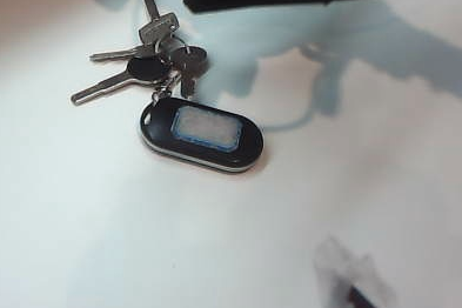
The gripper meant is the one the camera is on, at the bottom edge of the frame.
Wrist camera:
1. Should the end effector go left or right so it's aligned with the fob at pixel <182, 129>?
right
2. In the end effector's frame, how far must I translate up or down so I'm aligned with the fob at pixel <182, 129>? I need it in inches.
down: 3.4
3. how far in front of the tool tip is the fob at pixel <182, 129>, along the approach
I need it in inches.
7.0
